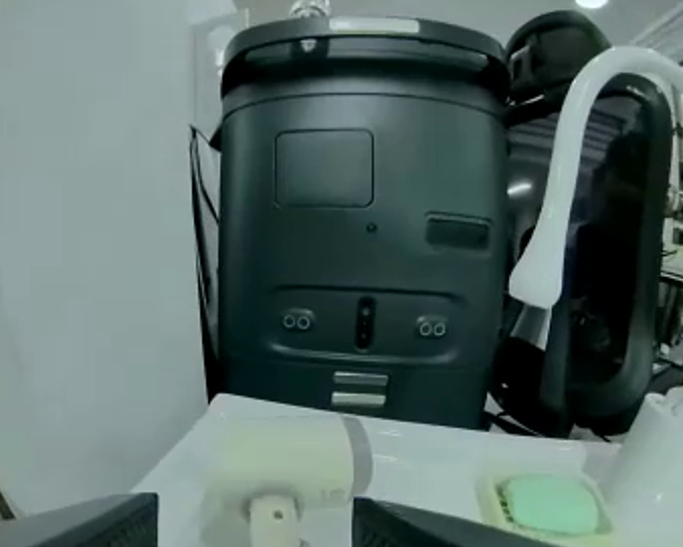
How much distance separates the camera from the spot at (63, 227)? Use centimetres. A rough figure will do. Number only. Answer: 20
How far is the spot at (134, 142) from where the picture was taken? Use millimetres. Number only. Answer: 274
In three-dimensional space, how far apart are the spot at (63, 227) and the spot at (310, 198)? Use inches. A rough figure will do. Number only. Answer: 15
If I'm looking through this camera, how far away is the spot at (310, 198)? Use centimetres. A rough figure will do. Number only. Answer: 53
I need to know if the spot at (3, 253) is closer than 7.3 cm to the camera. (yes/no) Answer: No
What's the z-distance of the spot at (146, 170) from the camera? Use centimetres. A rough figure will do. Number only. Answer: 30
